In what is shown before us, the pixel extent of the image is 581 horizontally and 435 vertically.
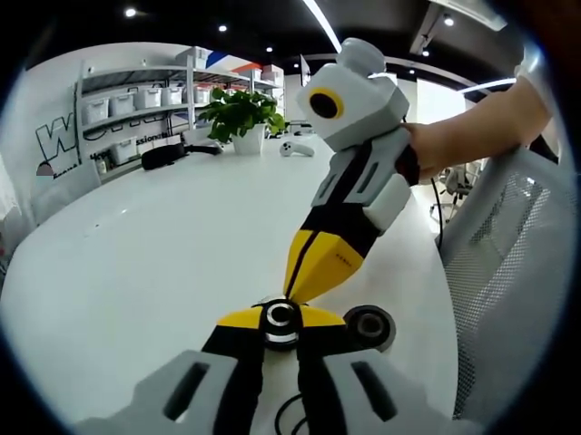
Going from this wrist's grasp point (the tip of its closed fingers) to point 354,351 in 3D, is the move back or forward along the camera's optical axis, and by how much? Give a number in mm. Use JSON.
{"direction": "back", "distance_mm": 55}

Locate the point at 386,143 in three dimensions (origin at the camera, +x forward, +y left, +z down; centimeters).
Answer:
(11.0, -6.7, -5.2)

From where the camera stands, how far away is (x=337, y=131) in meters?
0.137

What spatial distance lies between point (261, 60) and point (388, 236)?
5184 millimetres

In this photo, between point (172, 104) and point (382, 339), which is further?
point (172, 104)

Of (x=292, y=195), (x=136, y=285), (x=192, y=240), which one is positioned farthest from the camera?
(x=292, y=195)

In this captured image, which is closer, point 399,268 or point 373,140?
point 373,140

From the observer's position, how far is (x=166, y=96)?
5.056 ft

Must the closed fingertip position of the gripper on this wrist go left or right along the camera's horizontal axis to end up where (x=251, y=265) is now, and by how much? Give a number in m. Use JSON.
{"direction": "left", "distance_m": 0.041}

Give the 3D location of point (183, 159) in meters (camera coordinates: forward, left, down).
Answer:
(0.780, 0.490, -0.288)

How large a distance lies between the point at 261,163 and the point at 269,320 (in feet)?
1.778

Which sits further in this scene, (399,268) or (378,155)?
(399,268)

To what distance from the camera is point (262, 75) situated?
11.322 feet

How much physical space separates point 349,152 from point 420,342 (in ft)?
0.561

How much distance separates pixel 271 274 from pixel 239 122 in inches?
26.06

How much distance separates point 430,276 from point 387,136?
158 mm

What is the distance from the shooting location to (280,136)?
138.6 centimetres

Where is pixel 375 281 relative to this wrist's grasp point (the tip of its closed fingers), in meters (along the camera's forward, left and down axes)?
(0.052, -0.083, 0.001)

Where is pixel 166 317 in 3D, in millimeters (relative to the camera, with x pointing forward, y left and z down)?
(128, 106, 85)

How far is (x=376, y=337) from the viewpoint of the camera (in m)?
0.100

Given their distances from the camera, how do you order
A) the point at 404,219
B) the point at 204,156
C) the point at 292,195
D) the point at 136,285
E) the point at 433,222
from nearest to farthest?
the point at 136,285, the point at 404,219, the point at 292,195, the point at 204,156, the point at 433,222

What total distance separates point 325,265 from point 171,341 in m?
0.135

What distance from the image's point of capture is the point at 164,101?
5.185 feet

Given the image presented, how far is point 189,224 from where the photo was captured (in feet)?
0.878

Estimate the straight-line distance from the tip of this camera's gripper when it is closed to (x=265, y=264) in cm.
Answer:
8.5

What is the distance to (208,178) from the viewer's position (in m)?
0.471

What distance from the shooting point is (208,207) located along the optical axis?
315mm
